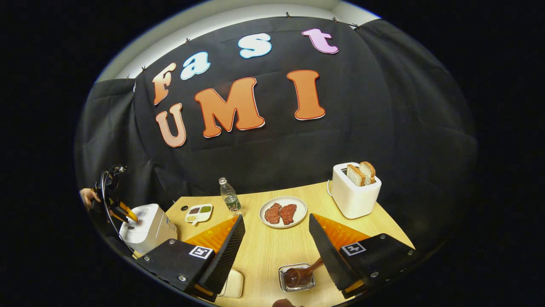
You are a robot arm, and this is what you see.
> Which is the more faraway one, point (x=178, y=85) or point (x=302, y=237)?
point (x=178, y=85)
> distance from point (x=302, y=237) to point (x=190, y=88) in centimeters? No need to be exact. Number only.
100
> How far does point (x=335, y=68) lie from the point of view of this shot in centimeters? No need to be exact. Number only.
56
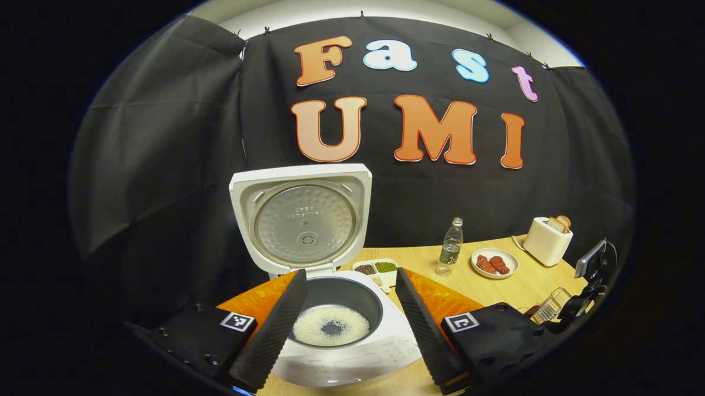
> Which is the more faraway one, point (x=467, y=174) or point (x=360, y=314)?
point (x=467, y=174)
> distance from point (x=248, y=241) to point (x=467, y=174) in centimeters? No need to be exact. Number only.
78
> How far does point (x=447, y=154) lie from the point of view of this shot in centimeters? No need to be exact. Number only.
67
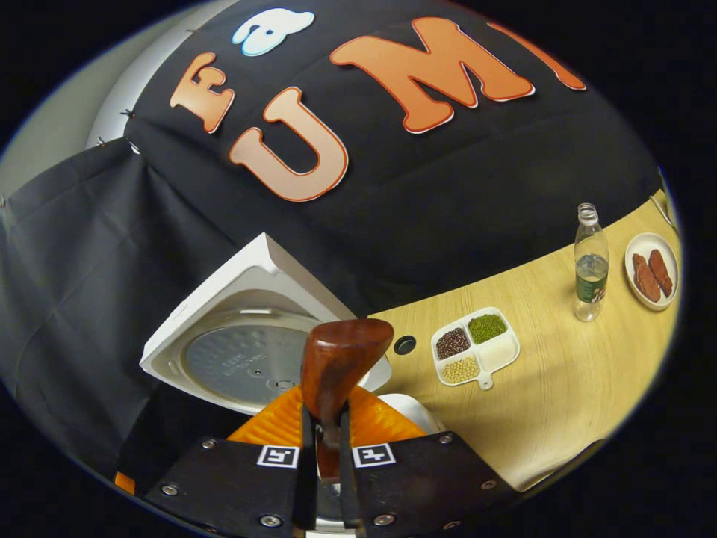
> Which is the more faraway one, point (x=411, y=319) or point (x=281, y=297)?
point (x=411, y=319)
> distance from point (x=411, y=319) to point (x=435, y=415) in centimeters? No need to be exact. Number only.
31
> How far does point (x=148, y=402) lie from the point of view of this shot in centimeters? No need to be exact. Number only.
41
